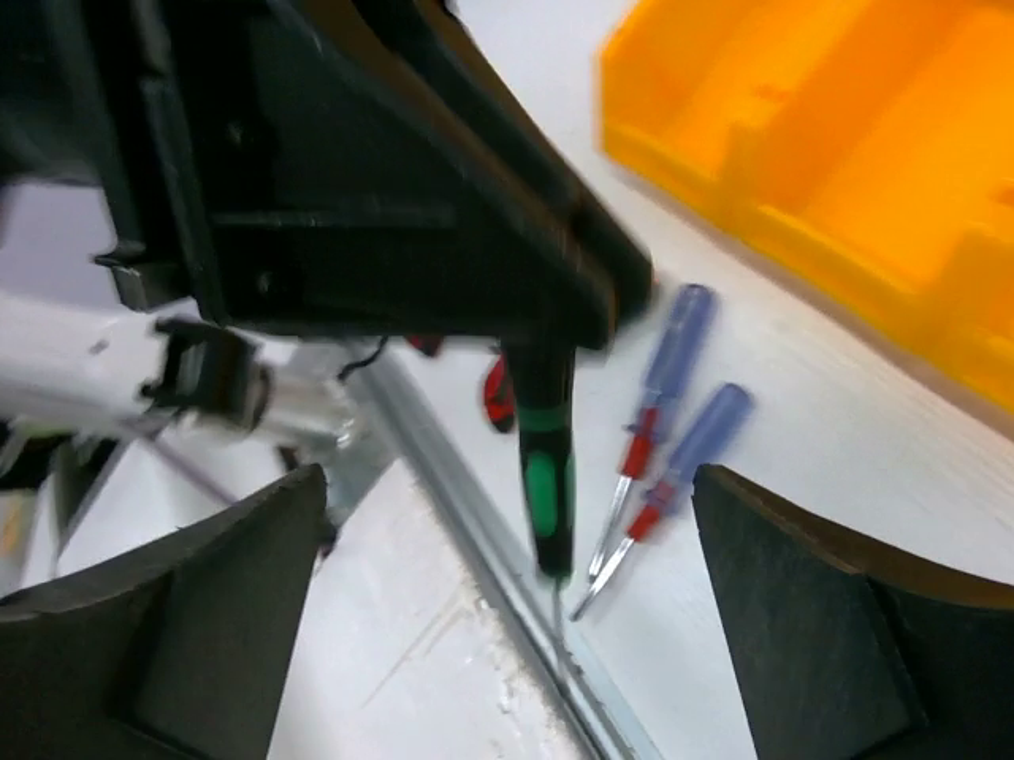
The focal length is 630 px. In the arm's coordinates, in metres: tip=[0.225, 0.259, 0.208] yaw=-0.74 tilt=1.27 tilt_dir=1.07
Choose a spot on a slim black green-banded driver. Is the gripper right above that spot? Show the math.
Slim black green-banded driver: at (541, 368)
Where the gripper would land: (773, 545)
Error right in the image ≈ 0.022 m (as if seen from straight overhead; perspective puts the point's pixel left of the landing spot)
Error up in the image ≈ 0.019 m
Image right, in the arm's axes = (cos(yaw), sin(yaw)) = (cos(-0.74), sin(-0.74)) = (0.738, -0.674)
Image up, in the arm's axes = (-sin(yaw), cos(yaw)) = (0.674, 0.738)
Move = error right · image right + error up · image up = 0.022 · (0.738, -0.674) + 0.019 · (0.674, 0.738) = (0.029, -0.001) m
Goal = tip + move = (0.225, 0.259) + (0.029, -0.001) = (0.254, 0.258) m
Length of the move = √(0.029² + (-0.001)²) = 0.029 m
Lined up (within 0.02 m)? 0.029 ≥ 0.02, so no
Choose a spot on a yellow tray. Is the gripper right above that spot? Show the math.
Yellow tray: at (835, 130)
Where the gripper would land: (773, 545)
Error right in the image ≈ 0.069 m
Error up in the image ≈ 0.199 m
Image right, in the arm's axes = (cos(yaw), sin(yaw)) = (cos(-0.74), sin(-0.74)) = (0.738, -0.674)
Image up, in the arm's axes = (-sin(yaw), cos(yaw)) = (0.674, 0.738)
Move = error right · image right + error up · image up = 0.069 · (0.738, -0.674) + 0.199 · (0.674, 0.738) = (0.185, 0.100) m
Goal = tip + move = (0.225, 0.259) + (0.185, 0.100) = (0.410, 0.359) m
Length of the move = √(0.185² + 0.100²) = 0.210 m
Lined up (within 0.02 m)? 0.210 ≥ 0.02, so no
